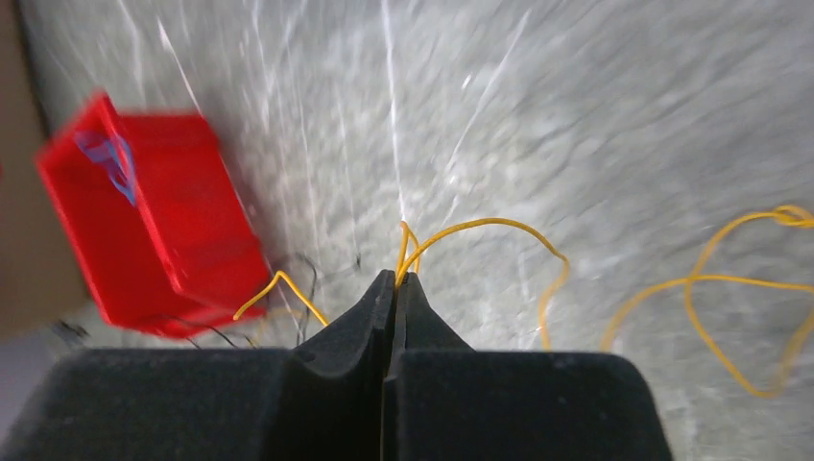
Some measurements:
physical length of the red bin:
18.6 cm
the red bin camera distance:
27.2 cm
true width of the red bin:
13.2 cm
